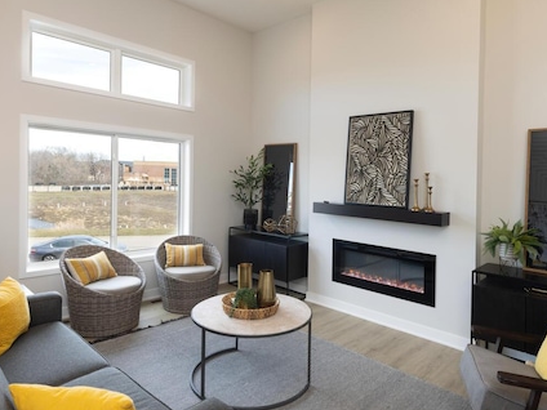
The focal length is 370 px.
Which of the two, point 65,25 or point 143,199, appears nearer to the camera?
point 65,25

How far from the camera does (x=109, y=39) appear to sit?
4178 millimetres

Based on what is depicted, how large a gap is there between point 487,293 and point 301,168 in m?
2.78

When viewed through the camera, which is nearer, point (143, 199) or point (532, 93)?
point (532, 93)

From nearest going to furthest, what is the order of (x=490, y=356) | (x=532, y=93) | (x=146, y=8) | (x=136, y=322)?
(x=490, y=356) → (x=532, y=93) → (x=136, y=322) → (x=146, y=8)

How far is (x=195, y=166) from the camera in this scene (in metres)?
5.06

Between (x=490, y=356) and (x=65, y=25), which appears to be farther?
(x=65, y=25)

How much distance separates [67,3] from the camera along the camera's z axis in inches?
152

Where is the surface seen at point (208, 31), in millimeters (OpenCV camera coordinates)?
(-901, -2424, 5096)

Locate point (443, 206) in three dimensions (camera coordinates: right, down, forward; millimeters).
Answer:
(1651, 15, 3539)

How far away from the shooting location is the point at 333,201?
4.39 metres

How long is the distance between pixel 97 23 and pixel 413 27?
11.2ft

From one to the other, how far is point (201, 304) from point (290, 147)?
9.39 feet

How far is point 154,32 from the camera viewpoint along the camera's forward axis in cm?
454

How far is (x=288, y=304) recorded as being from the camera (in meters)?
2.91

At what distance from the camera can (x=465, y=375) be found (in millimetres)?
2262

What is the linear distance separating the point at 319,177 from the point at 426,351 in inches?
86.7

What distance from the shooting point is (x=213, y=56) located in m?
5.17

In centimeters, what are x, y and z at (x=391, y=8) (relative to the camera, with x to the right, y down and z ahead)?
(127, -211, 385)

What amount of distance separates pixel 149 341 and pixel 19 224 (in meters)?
1.72

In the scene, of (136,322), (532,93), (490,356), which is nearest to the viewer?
(490,356)

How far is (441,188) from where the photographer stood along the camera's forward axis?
3.55 metres

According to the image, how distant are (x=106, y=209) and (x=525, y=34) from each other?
4.70 m
